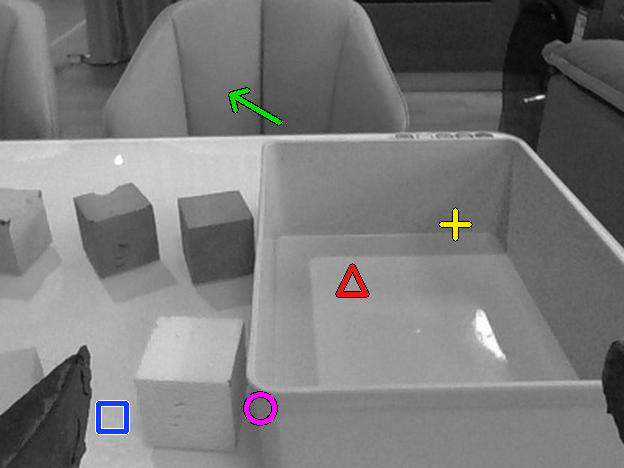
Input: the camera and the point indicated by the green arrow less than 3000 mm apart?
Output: Yes
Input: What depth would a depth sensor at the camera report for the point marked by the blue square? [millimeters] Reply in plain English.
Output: The point marked by the blue square sits about 428 mm away.
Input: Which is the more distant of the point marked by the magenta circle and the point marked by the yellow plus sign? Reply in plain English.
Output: That's the point marked by the yellow plus sign.
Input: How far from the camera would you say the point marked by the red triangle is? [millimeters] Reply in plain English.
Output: Roughly 572 mm.
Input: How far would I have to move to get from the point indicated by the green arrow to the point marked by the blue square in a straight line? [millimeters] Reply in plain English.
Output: It comes to 747 mm.
